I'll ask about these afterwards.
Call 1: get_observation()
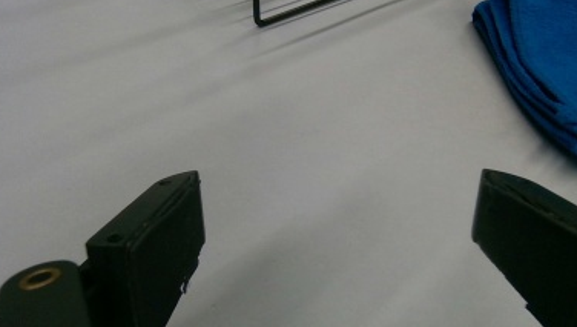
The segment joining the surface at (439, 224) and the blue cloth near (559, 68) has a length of 0.15 m.
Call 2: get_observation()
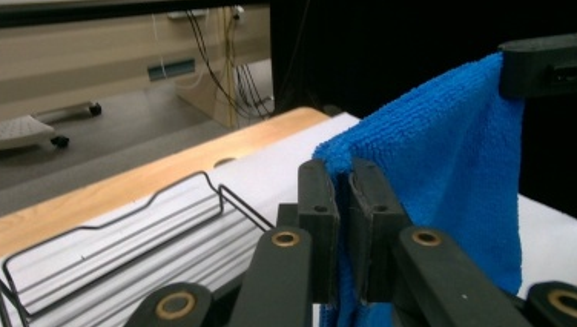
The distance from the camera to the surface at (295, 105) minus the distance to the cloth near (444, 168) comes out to 1.40 m.
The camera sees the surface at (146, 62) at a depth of 1.39 m.
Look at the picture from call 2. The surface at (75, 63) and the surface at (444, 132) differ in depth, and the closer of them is the surface at (444, 132).
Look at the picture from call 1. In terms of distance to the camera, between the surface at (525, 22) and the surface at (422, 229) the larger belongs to the surface at (525, 22).
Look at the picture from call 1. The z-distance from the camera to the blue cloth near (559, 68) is 0.21 m.
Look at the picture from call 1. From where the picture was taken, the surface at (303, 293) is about 0.13 m away.
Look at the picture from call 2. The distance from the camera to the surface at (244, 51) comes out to 1.65 m.
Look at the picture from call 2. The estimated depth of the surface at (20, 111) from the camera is 1.19 m.
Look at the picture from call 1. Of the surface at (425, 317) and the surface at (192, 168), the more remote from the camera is the surface at (192, 168).
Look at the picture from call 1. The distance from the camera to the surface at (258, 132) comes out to 0.18 m.
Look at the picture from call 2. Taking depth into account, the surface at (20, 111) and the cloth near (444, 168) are 1.45 m apart.
